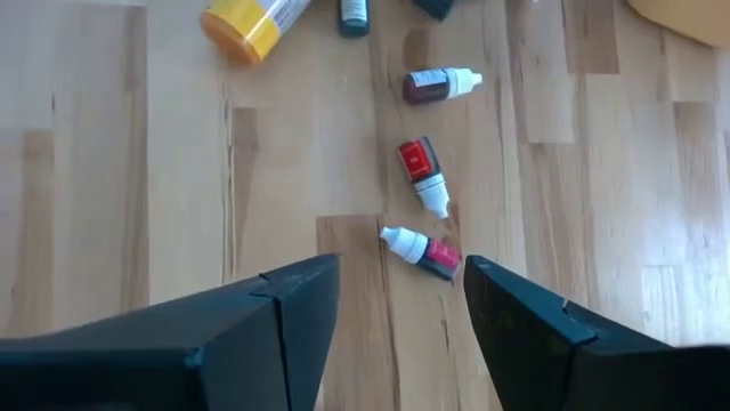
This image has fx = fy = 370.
Prompt: Give me the width of the bottle at [435, 85], please.
Response: approx. 0.017 metres

